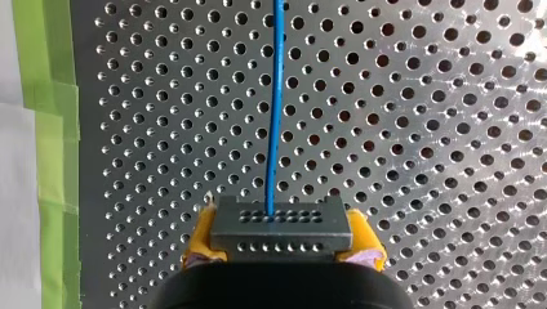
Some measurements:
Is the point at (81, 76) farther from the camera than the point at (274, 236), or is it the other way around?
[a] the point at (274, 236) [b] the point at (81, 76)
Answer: b
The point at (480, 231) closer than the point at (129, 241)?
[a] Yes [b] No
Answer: a
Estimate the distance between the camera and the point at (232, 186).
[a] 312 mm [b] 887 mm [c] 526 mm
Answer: a
